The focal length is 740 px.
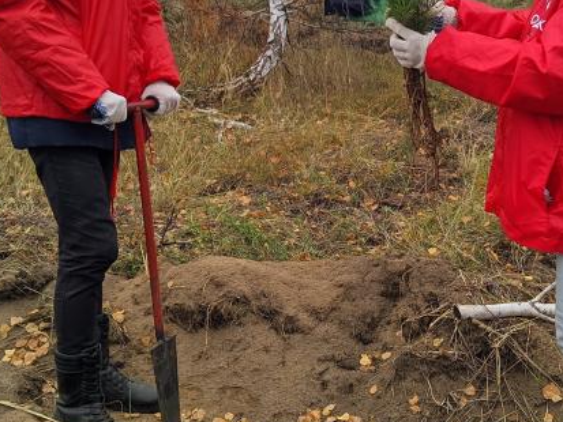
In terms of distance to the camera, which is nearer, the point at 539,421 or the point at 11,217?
the point at 539,421

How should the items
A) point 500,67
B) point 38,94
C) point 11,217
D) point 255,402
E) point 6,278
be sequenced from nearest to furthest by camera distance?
point 500,67
point 38,94
point 255,402
point 6,278
point 11,217

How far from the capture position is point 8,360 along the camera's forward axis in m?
3.55

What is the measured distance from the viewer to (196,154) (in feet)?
21.2

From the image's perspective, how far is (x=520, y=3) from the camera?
1407 centimetres

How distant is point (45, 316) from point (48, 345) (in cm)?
27

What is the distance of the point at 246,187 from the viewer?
5.96 m

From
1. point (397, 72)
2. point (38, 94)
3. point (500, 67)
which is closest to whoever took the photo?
point (500, 67)

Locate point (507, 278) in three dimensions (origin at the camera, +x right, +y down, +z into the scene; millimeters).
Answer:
(1130, 337, 3643)

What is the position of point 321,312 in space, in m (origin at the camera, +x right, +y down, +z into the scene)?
(0.20, 0.49, 3.65)

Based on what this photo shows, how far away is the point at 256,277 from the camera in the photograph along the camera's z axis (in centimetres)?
386

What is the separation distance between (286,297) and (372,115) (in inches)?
169

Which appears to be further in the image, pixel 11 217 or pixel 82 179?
pixel 11 217

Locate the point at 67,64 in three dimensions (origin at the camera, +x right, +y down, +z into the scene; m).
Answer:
(-0.67, -0.46, 2.39)

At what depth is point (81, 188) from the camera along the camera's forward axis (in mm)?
2611

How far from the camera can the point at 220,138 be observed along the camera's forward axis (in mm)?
7032

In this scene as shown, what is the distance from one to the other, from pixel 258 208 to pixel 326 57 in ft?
12.9

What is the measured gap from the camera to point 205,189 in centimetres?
588

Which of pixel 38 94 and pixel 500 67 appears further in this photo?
pixel 38 94

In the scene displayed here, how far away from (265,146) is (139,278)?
275cm

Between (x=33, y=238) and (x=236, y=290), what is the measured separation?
1.41 meters

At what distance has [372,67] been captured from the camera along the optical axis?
343 inches

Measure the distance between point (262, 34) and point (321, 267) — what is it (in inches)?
227
